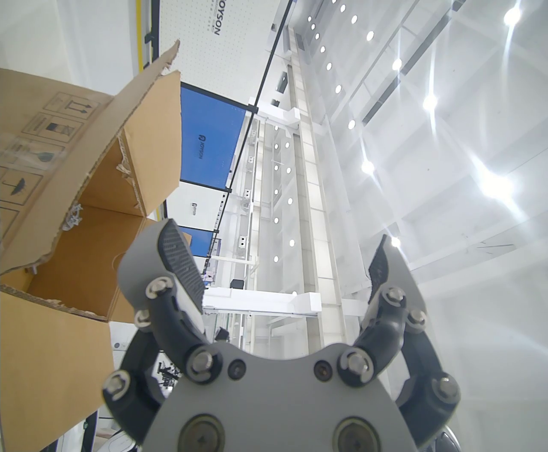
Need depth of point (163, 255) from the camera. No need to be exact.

Its depth is about 9 centimetres.

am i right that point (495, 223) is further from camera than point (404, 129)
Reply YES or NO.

NO.

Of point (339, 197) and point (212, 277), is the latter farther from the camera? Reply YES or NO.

YES.

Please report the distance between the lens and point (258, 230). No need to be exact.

Depth: 748 centimetres.

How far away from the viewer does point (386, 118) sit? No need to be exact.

Point (386, 118) sits about 466 centimetres away.

